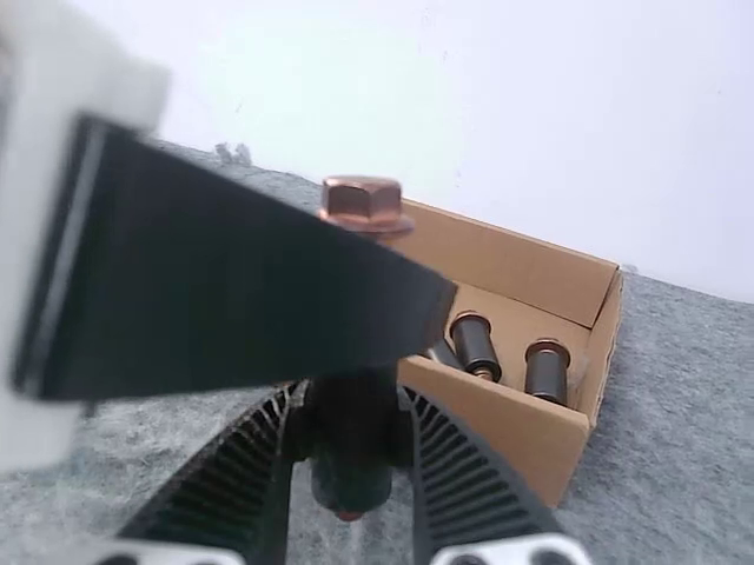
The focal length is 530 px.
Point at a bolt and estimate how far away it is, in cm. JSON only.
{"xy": [365, 205], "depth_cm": 10.2}
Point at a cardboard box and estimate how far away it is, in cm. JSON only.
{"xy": [537, 288], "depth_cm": 33.4}
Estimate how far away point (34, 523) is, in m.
0.178
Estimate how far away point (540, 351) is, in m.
0.266
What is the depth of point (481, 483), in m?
0.089
